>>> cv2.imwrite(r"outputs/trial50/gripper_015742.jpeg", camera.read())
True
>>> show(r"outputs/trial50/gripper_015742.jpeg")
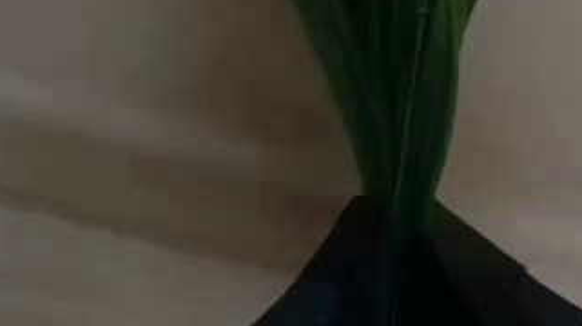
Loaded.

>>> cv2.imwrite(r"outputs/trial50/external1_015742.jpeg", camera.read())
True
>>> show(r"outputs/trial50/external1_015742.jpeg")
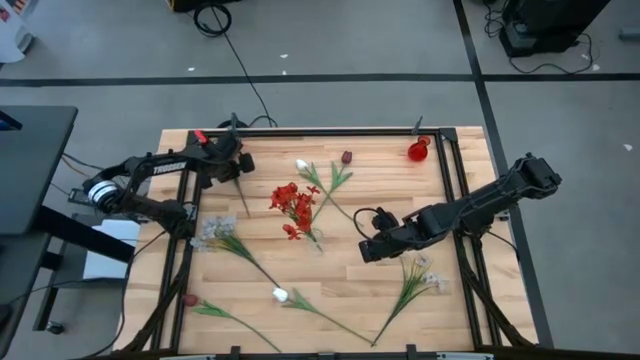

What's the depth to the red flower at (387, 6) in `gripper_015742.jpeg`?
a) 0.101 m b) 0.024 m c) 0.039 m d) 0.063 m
a)
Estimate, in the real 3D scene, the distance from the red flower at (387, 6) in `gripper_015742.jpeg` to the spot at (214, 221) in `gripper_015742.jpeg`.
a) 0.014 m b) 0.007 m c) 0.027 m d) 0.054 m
d)
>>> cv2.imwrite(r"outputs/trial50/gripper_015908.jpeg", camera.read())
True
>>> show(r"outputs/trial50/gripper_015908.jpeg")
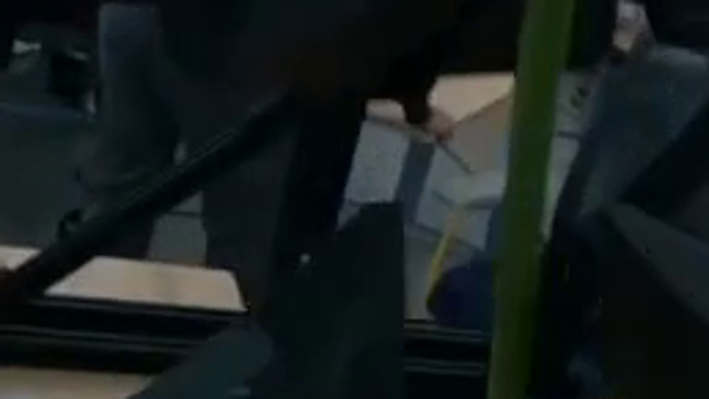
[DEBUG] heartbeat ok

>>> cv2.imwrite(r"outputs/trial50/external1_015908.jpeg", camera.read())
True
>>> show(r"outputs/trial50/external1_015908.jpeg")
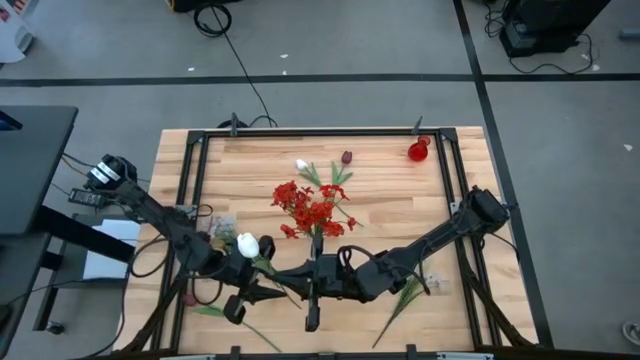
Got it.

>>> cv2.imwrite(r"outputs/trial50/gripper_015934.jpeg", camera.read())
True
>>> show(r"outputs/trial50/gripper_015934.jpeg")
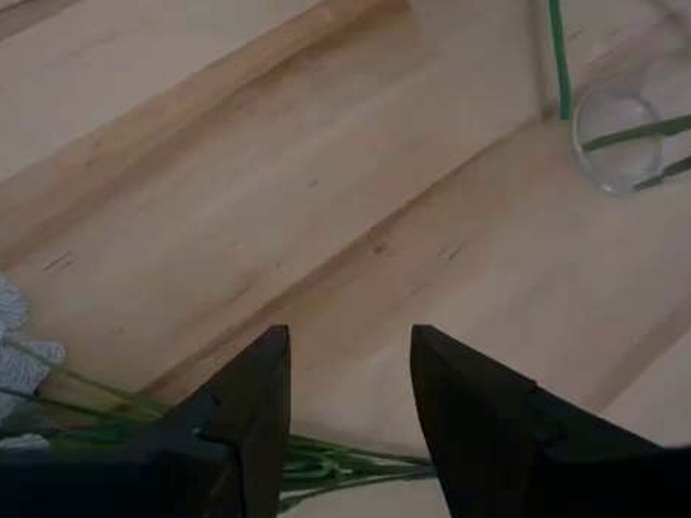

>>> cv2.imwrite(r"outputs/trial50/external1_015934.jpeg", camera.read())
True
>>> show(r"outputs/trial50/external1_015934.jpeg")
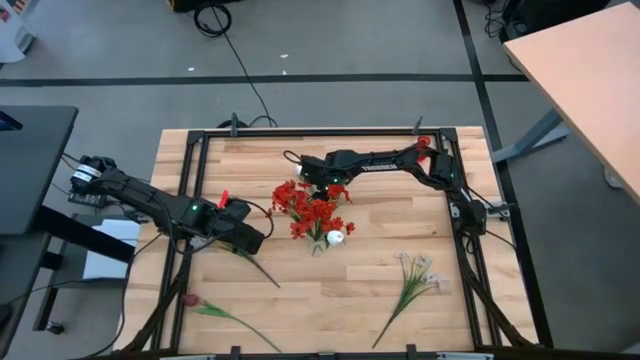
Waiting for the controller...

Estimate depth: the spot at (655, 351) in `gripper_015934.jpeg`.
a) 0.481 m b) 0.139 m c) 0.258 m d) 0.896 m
c)
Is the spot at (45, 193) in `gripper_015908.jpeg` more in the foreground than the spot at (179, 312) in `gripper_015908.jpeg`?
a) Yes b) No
b)
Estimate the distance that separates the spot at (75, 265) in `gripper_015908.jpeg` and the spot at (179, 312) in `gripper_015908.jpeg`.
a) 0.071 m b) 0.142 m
b)
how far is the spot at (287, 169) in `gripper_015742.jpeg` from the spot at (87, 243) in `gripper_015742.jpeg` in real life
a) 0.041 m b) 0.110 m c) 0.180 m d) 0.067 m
a)
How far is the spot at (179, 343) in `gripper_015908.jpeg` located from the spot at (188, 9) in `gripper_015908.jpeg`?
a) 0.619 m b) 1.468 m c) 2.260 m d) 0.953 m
a)
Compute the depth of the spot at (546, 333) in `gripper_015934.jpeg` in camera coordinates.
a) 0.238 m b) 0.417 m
a)
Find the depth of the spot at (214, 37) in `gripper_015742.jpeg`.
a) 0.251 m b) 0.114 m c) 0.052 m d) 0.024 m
b)
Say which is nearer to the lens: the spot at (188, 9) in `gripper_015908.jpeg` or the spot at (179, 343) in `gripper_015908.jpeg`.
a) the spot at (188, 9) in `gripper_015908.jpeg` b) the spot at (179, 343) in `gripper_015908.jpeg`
a)
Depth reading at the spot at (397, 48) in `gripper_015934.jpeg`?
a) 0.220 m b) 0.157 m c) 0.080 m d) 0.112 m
a)
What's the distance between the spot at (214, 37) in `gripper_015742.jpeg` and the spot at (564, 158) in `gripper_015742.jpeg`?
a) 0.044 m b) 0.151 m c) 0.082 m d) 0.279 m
c)
